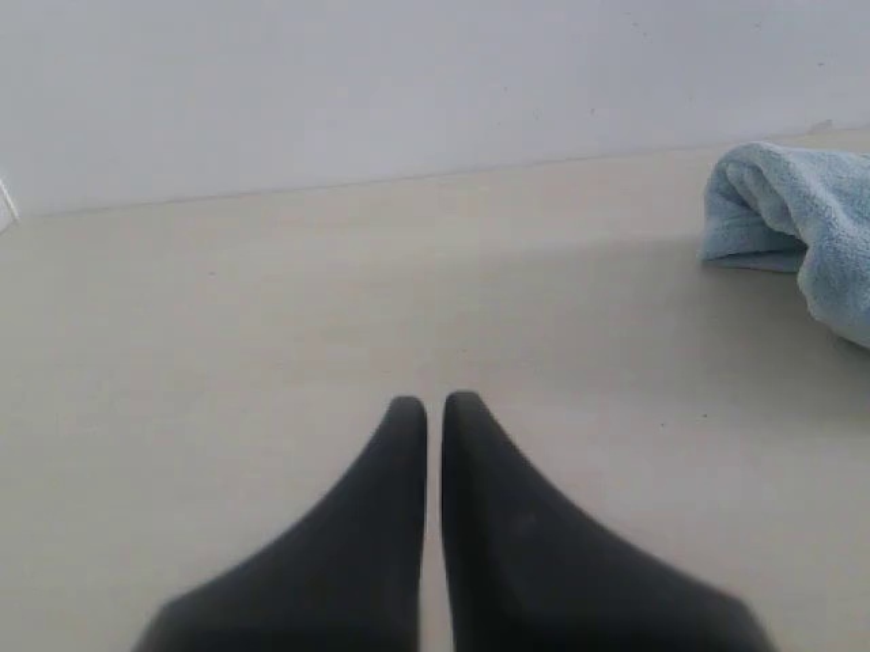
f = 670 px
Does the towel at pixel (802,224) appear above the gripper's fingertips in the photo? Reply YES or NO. YES.
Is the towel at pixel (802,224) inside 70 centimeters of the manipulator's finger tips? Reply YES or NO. YES.
